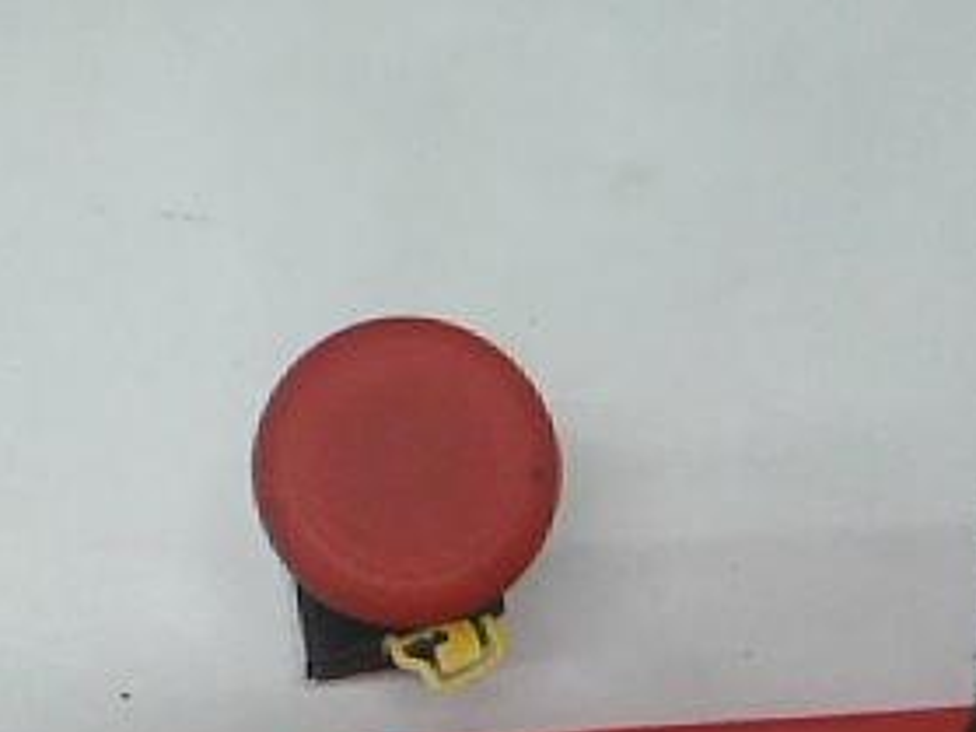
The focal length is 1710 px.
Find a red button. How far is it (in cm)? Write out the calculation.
Position in the image: (407, 450)
Endpoints: (409, 320), (409, 625)
Span in the image = 625 - 320 = 305 px
Actual span ≈ 3.7 cm
Distance = focal length × actual span / span in the image = 1710 × 3.7 / 305 = 20.7 cm
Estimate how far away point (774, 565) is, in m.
0.28
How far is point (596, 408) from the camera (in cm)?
29.3
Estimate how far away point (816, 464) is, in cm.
29.2
